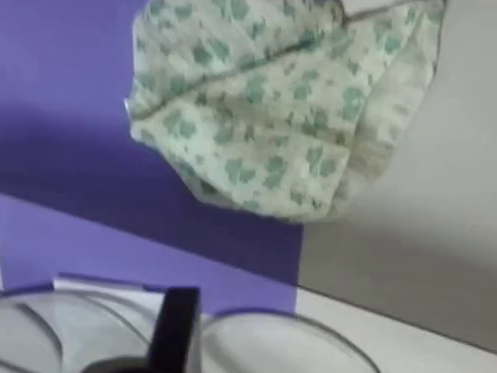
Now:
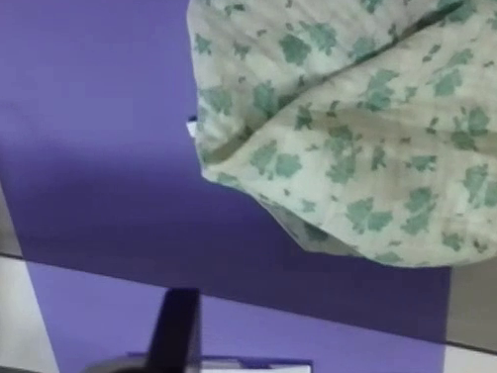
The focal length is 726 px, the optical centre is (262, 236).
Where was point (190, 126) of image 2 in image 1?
[127, 102]
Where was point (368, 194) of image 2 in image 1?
[240, 155]
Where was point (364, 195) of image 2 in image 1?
[237, 156]
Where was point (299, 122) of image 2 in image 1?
[198, 100]
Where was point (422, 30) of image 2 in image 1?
[286, 54]
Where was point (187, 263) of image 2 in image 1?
[109, 201]
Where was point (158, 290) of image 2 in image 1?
[90, 225]
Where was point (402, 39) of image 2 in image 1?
[272, 58]
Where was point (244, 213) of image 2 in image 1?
[157, 168]
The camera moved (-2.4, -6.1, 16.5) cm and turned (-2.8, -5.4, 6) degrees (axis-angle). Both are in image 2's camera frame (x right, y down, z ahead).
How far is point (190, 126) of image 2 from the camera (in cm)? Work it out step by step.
Same point in image 1: (127, 102)
Lens distortion: small
Corrected for the turn = (127, 102) rotated by (2.8, 5.4, -6) degrees = (181, 78)
Shift in y = 78 - 126 = -48 px
Pixels from centre = 78 - 236 = -158 px
Depth = (focal length * move down - pixels from centre * move ahead) / shift = (726 * (-6.1) - (-158) * 16.5) / (-48) = (-4428.6 - (-2607)) / (-48) = -1821.6 / (-48) = 37.9 cm
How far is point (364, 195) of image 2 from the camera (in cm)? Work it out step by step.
Same point in image 1: (237, 156)
Lens distortion: small
Corrected for the turn = (237, 156) rotated by (2.8, 5.4, -6) degrees = (295, 119)
Shift in y = 119 - 195 = -76 px
Pixels from centre = 119 - 236 = -117 px
Depth = (focal length * move down - pixels from centre * move ahead) / shift = (726 * (-6.1) - (-117) * 16.5) / (-76) = (-4428.6 - (-1930.5)) / (-76) = -2498.1 / (-76) = 32.9 cm
